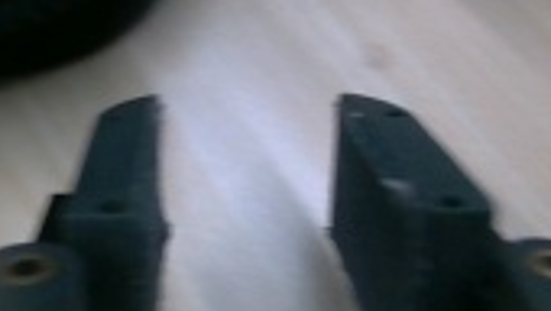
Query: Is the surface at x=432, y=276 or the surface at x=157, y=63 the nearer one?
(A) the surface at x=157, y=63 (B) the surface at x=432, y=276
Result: (B)
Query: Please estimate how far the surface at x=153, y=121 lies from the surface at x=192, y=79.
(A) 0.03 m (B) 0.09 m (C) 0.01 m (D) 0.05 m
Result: (D)
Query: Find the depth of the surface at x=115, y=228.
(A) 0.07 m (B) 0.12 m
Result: (A)
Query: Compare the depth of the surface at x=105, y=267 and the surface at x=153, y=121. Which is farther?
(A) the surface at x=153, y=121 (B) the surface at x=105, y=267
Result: (A)
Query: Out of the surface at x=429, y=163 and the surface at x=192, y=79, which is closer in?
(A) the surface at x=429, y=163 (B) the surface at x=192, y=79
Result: (A)
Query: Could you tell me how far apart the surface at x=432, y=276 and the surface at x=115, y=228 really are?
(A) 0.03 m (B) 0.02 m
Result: (A)
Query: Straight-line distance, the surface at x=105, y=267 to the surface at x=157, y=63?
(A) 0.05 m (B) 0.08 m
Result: (B)
